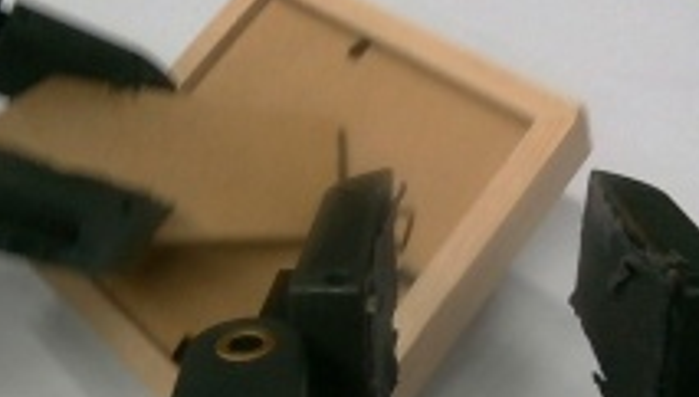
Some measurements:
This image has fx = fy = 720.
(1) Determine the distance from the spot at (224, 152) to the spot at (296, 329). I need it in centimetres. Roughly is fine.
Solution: roughly 12 centimetres
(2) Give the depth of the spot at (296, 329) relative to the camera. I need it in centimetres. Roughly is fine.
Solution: roughly 7 centimetres
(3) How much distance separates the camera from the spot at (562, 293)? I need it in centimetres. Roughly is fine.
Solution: roughly 22 centimetres
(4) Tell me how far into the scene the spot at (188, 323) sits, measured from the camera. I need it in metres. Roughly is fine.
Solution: roughly 0.19 metres
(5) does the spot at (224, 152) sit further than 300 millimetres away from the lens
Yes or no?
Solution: no
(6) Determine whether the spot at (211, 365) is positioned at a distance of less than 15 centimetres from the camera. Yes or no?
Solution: yes
